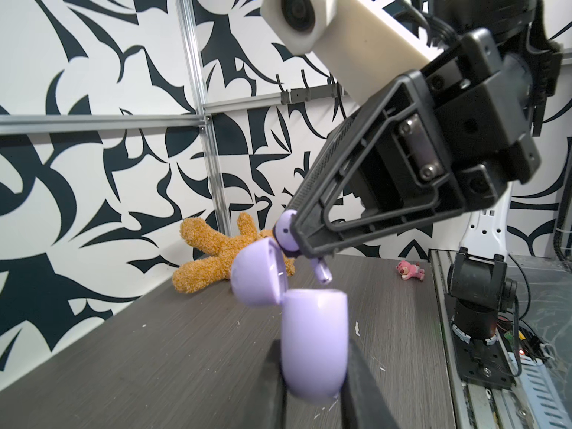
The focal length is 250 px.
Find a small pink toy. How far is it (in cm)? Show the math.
Pixel: (410, 270)
Edge pixels: (397, 270), (424, 270)
Span in the image = 424 - 397 = 27 px
Real span ≈ 6.5 cm
Depth = focal length * real span / span in the image = 250 * 6.5 / 27 = 60.2 cm
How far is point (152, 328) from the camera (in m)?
0.53
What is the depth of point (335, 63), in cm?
14.3
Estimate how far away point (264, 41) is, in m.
0.73
